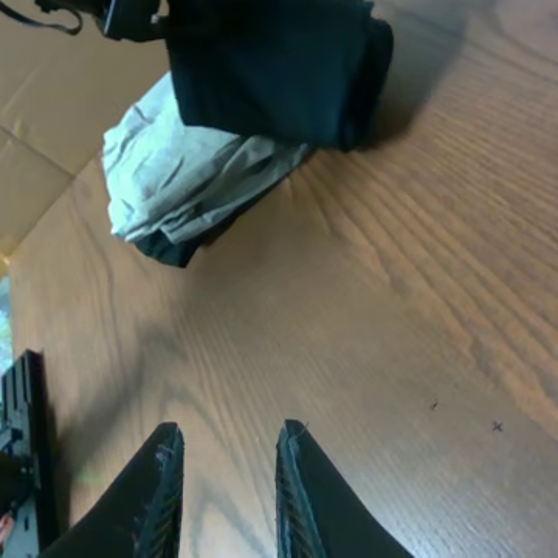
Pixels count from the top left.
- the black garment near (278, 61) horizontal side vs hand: right
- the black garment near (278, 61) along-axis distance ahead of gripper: 39 cm
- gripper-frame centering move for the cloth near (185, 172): 5 cm left / 5 cm down
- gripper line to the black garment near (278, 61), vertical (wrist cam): 6 cm up
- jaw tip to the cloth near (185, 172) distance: 45 cm
